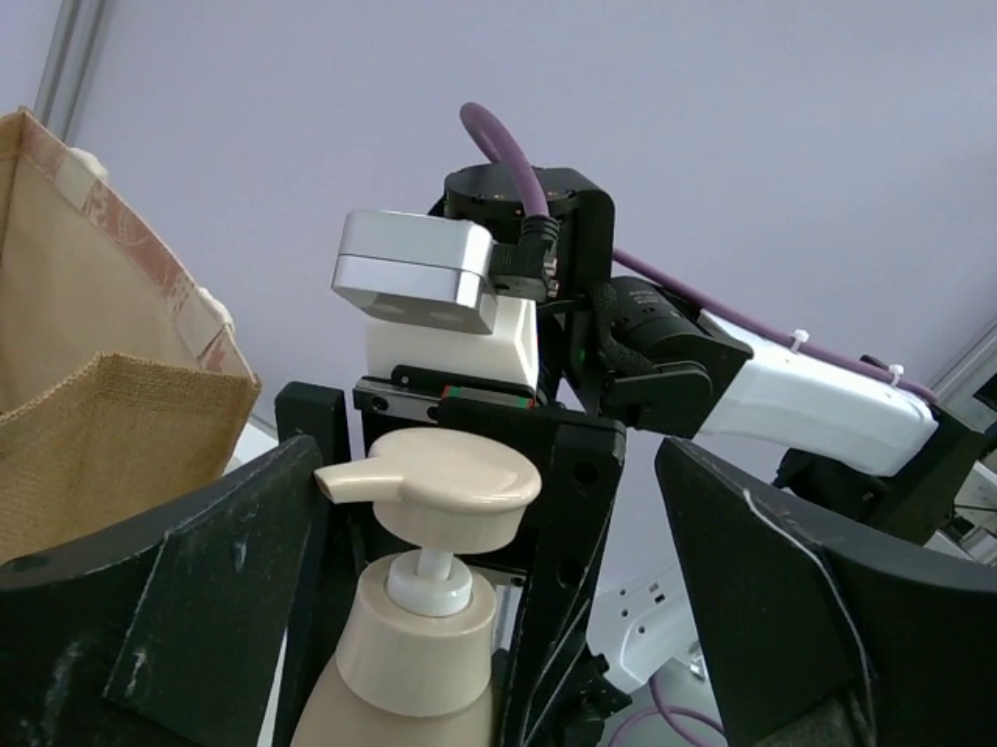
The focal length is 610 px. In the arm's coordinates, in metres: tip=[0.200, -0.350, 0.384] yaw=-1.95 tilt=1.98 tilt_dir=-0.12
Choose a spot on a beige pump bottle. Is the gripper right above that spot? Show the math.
Beige pump bottle: pixel (407, 680)
Spot straight below the gripper: (477, 480)
Offset right in the image ~ 0.009 m, after correcting for the viewing angle (in raw pixels, the point is left of the landing spot)
Offset up in the image ~ -0.019 m
Image right, in the arm's axes = (cos(yaw), sin(yaw)) = (cos(-1.95), sin(-1.95)) = (-0.370, -0.929)
Image up, in the arm's axes = (-sin(yaw), cos(yaw)) = (0.929, -0.370)
Move = offset right * image right + offset up * image up = 0.009 * (-0.370, -0.929) + (-0.019) * (0.929, -0.370) = (-0.021, -0.001) m
Target = tip + move = (0.200, -0.350) + (-0.021, -0.001) = (0.179, -0.351) m
Length of the move = sqrt((-0.021)**2 + (-0.001)**2) = 0.021 m
Lined up (within 0.02 m)? 0.021 >= 0.02, so no
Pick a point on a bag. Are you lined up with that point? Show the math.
Bag: pixel (130, 389)
Spot straight below the gripper: (477, 480)
Offset right in the image ~ -0.129 m
Offset up in the image ~ 0.125 m
Image right, in the arm's axes = (cos(yaw), sin(yaw)) = (cos(-1.95), sin(-1.95)) = (-0.370, -0.929)
Image up, in the arm's axes = (-sin(yaw), cos(yaw)) = (0.929, -0.370)
Move = offset right * image right + offset up * image up = -0.129 * (-0.370, -0.929) + 0.125 * (0.929, -0.370) = (0.164, 0.074) m
Target = tip + move = (0.200, -0.350) + (0.164, 0.074) = (0.364, -0.276) m
Length of the move = sqrt(0.164**2 + 0.074**2) = 0.180 m
Lined up (within 0.02 m)? 0.180 >= 0.02, so no
